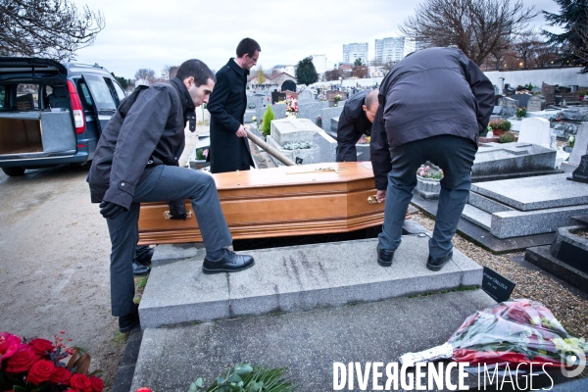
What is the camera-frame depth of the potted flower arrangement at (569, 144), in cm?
804.7
